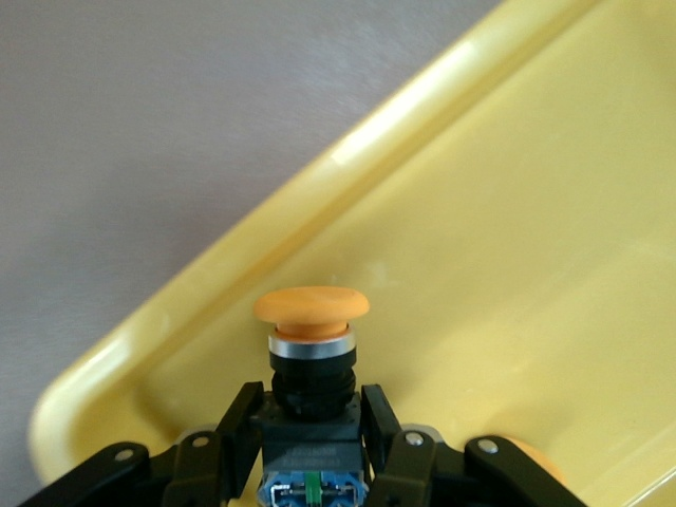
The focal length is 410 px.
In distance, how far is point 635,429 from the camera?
0.202 metres

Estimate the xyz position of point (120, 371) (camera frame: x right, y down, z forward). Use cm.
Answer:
(-7.8, 4.1, 14.5)

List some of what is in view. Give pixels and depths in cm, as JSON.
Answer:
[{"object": "yellow-capped button", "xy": [312, 348], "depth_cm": 12.8}]

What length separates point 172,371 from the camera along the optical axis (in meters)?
0.173

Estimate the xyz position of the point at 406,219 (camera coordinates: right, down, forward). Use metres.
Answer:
(0.027, -0.015, 0.170)

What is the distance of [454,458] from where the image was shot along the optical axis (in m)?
0.109

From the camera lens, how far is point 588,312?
0.186 metres

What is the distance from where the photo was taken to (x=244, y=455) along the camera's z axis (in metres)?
0.129

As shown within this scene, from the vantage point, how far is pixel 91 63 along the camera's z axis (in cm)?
14.6

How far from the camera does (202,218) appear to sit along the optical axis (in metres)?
0.161

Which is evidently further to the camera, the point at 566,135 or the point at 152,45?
the point at 566,135

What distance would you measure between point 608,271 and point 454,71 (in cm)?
11.7

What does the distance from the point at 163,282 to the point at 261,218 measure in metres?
0.057

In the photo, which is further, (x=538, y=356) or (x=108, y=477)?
(x=538, y=356)

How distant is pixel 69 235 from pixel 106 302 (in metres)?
0.030

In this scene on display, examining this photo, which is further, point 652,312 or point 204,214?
point 652,312

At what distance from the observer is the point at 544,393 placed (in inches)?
7.60

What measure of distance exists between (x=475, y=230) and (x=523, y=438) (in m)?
0.107
